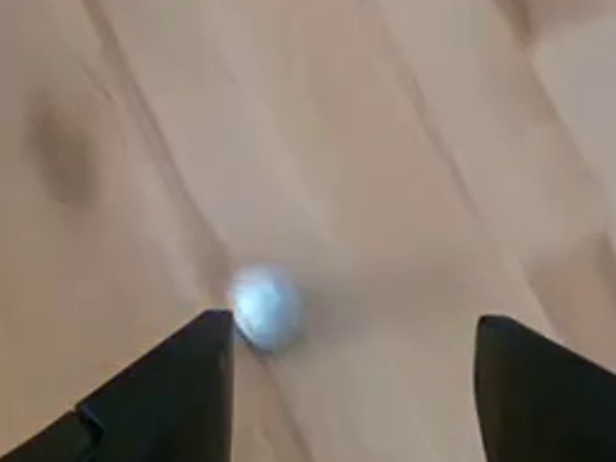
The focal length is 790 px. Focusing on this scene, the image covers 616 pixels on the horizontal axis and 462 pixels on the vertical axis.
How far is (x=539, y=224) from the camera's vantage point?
0.255 metres

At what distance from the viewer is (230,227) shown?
248 mm

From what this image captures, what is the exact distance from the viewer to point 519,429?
0.300 ft

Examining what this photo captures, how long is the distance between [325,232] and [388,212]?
0.021m

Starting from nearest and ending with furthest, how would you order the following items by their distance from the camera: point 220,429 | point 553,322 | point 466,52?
1. point 220,429
2. point 553,322
3. point 466,52

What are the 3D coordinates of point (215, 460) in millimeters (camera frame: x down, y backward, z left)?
(26, -89, 10)

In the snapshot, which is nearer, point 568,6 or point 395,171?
point 395,171

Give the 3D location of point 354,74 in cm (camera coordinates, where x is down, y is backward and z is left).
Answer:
(-5.3, -26.6, -1.5)

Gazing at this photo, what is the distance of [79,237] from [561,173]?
0.157 meters

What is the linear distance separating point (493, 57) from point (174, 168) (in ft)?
0.378

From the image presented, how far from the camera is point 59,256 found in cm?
24.2

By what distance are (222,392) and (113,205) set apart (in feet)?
0.550

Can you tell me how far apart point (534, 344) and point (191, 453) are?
0.044m

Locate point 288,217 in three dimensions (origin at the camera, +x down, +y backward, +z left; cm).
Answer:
(-0.4, -25.0, 0.6)

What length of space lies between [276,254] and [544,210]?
0.288 feet

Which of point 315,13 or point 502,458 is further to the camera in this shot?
point 315,13

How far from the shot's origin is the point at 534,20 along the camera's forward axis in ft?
0.905

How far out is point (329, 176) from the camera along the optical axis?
0.255m

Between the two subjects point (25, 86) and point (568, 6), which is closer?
point (25, 86)

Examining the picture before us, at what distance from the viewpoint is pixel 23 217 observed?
0.803 ft

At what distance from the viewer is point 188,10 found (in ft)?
0.882

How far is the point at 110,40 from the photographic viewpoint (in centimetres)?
26.4

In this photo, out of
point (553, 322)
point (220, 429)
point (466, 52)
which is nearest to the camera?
point (220, 429)
